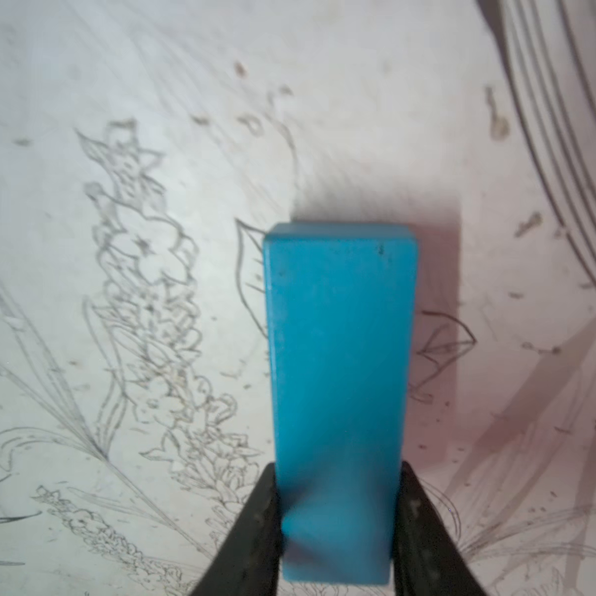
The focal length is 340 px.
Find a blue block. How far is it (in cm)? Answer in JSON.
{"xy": [342, 301], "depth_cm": 7.0}
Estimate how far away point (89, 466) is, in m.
0.132
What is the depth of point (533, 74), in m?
0.063
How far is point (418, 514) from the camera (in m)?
0.074
